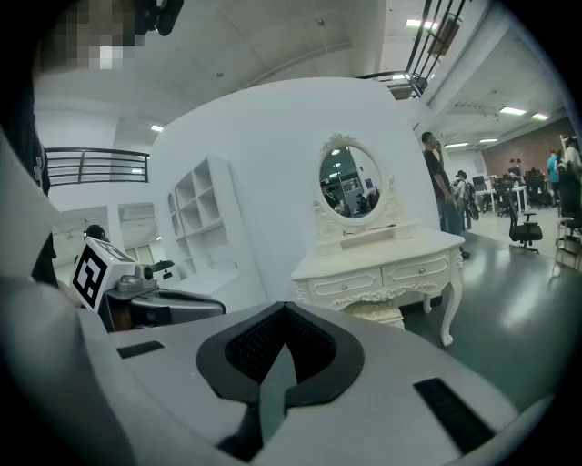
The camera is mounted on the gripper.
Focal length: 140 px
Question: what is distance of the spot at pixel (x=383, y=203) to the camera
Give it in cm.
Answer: 85.0 centimeters

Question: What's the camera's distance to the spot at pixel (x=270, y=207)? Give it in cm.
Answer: 116.2 centimeters

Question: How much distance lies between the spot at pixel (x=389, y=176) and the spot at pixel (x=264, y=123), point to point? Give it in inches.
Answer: 44.3 inches

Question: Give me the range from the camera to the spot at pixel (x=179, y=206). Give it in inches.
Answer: 49.7 inches

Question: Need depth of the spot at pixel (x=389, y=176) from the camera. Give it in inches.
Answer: 31.6 inches

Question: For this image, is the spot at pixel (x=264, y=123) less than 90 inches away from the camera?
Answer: yes

